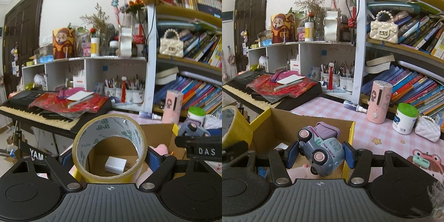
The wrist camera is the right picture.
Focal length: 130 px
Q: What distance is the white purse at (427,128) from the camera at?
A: 16.1 inches.
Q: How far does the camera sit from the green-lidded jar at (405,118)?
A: 16.7 inches.
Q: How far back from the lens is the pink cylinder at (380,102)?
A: 18.4 inches.
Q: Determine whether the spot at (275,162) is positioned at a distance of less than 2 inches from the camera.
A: No.
